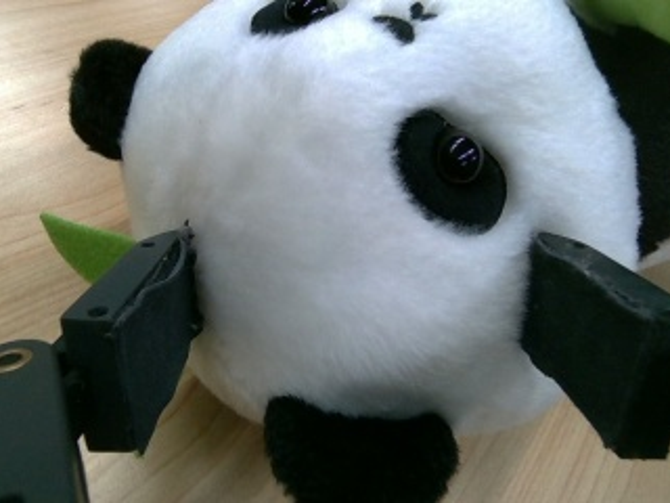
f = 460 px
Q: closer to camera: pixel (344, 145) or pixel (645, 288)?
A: pixel (645, 288)
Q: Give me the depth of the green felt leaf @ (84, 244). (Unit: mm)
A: 112 mm
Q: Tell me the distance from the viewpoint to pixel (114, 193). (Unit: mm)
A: 167 mm
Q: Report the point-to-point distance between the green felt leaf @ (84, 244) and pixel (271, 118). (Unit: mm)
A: 59 mm
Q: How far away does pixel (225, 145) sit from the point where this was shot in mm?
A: 101 mm
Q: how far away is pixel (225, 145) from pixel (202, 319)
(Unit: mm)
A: 39 mm
